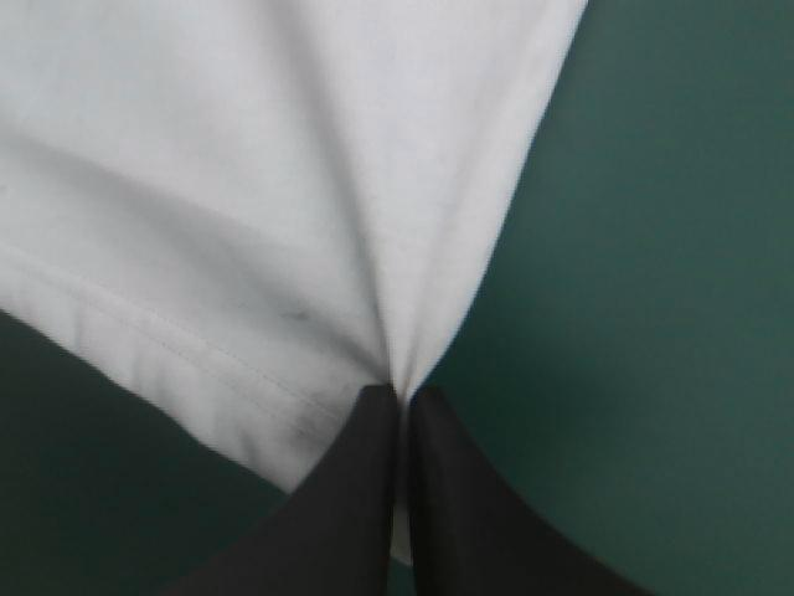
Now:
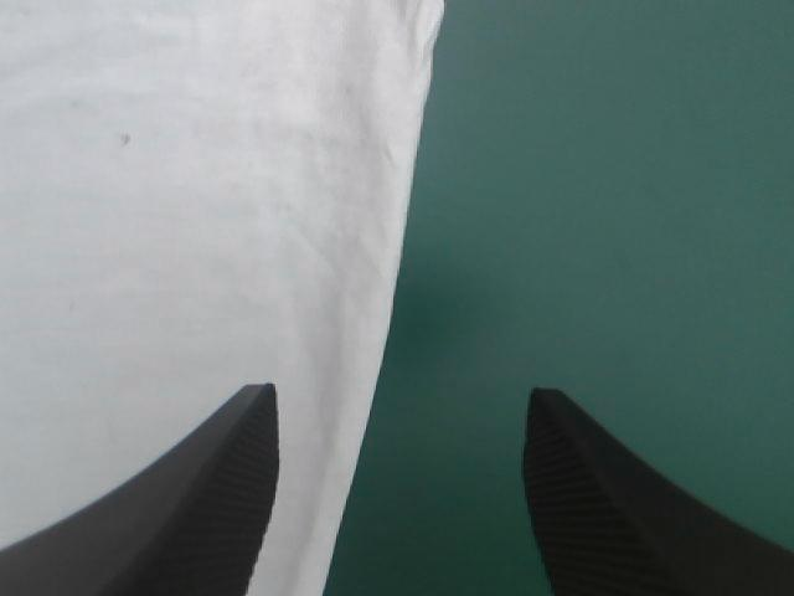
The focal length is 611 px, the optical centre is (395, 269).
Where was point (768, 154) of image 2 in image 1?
out of view
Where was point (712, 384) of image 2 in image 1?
out of view
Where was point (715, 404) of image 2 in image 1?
out of view
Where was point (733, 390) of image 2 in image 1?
out of view
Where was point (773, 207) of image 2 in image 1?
out of view
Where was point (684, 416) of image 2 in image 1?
out of view
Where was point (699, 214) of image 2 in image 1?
out of view
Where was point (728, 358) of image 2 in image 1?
out of view
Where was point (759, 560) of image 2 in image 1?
on the gripper
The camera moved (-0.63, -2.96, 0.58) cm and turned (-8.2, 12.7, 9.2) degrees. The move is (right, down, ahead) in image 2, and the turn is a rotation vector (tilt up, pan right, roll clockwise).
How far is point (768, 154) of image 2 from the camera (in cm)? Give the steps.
In image 1: out of view, so can't triangulate
Depth: about 20.4 cm
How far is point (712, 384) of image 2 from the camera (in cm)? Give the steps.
In image 1: out of view, so can't triangulate
Depth: about 21.0 cm
